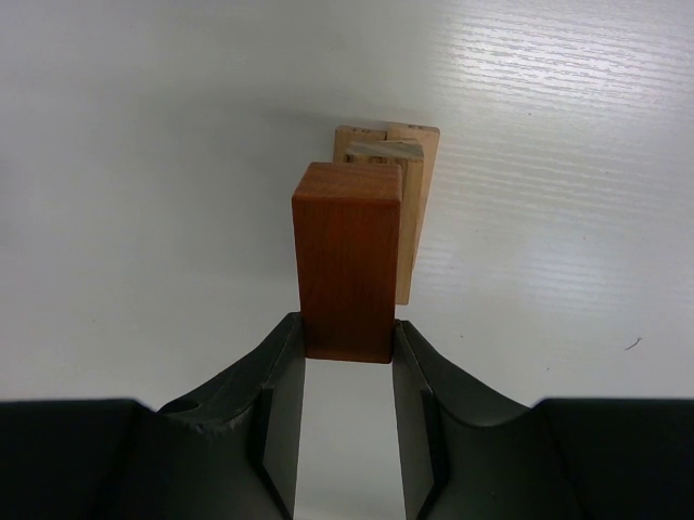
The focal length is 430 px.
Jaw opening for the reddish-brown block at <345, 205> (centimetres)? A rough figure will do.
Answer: Roughly 3 cm
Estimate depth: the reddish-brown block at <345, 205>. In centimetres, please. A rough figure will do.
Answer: Roughly 12 cm
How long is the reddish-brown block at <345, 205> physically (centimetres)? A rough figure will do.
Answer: Roughly 6 cm
